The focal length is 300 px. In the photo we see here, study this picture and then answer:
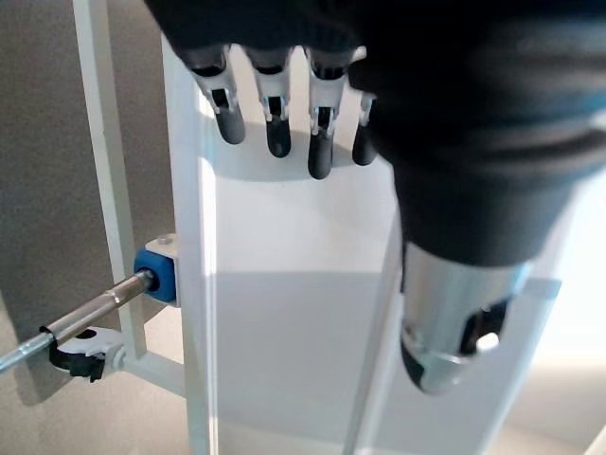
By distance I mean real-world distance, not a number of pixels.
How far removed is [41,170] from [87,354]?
12.55 inches

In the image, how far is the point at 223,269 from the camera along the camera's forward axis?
20.6cm

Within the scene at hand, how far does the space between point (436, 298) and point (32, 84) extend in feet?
2.160

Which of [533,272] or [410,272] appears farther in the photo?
[533,272]

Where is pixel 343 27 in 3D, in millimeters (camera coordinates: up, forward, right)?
(41, 57, 6)

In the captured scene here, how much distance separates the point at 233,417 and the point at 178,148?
8.32 inches

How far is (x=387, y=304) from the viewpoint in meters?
0.173

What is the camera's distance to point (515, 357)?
0.156m

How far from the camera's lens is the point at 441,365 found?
77mm

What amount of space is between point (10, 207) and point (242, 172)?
1.698 ft

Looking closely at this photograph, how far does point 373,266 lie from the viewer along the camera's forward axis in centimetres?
17.0

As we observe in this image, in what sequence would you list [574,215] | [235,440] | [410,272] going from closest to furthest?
1. [410,272]
2. [574,215]
3. [235,440]

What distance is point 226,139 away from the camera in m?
0.175

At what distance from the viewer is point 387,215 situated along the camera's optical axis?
6.34 inches

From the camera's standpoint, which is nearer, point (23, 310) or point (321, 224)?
point (321, 224)

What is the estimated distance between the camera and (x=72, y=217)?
0.559 m

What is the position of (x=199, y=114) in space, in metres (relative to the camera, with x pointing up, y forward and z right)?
(0.080, 0.184, -0.068)

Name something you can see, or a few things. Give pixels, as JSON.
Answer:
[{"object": "silver rod", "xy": [86, 318]}, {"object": "blue block", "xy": [156, 270]}]
